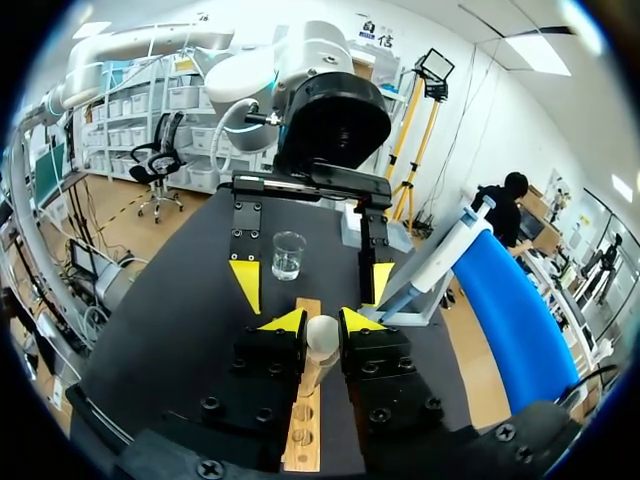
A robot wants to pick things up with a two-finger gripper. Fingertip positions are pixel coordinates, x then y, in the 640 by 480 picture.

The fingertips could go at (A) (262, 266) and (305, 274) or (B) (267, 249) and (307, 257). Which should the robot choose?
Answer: B

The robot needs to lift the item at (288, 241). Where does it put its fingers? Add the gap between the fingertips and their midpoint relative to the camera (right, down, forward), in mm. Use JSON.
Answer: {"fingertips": [[267, 250], [308, 256]], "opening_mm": 84, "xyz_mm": [-72, 38, 418]}

